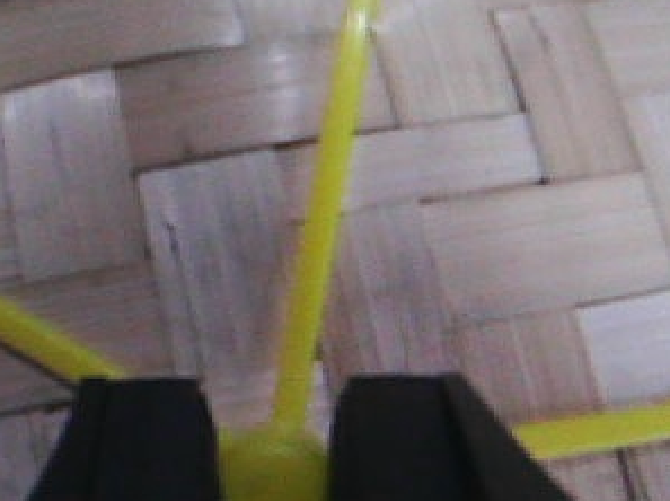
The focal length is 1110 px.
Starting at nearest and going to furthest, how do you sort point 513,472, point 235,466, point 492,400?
point 513,472, point 235,466, point 492,400

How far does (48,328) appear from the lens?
0.13 metres

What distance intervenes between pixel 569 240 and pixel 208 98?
0.05m

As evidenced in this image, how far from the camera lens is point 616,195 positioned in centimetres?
14.8

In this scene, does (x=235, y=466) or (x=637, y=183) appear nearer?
(x=235, y=466)

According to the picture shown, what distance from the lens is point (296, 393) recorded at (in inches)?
5.36

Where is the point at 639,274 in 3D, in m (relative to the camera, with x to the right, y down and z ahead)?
(0.039, 0.003, 0.146)

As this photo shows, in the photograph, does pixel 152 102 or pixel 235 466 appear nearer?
pixel 235 466

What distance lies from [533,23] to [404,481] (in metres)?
0.08

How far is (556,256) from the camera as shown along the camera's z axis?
0.14m

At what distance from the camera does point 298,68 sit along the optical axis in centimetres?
14.3

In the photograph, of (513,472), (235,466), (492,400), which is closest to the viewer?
(513,472)

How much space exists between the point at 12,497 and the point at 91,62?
0.179 ft

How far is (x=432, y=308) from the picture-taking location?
14.0 centimetres

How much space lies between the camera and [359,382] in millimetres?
115

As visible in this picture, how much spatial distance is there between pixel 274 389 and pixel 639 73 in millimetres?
66

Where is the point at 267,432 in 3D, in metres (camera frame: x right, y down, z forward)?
(-0.007, 0.019, 0.121)

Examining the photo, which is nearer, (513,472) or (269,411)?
(513,472)

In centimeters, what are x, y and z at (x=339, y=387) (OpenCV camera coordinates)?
(0.0, 1.7, 13.7)

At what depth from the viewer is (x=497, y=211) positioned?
0.14 metres

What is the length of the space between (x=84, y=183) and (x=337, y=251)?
0.109 ft

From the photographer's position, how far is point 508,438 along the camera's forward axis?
103 millimetres

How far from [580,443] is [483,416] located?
0.04 metres
